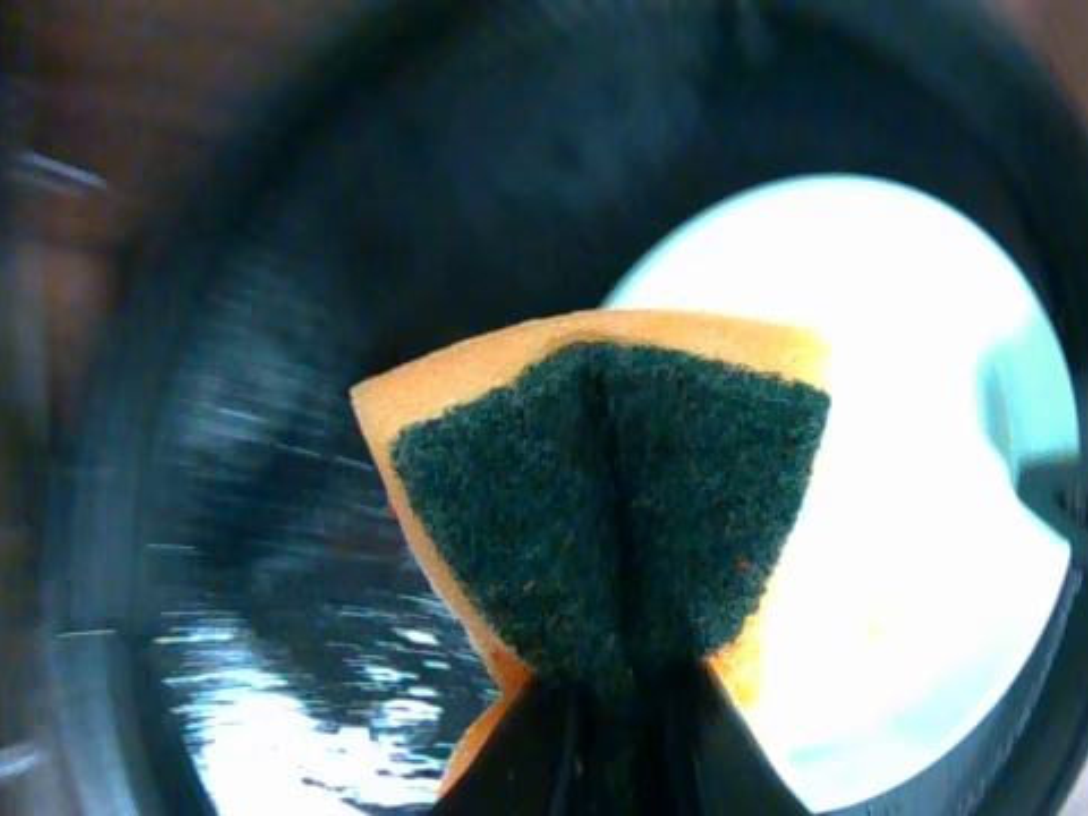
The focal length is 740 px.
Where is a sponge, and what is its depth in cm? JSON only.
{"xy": [597, 440], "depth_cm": 8.5}
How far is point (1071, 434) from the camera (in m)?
0.292
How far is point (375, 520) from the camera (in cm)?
18.5
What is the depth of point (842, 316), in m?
0.238
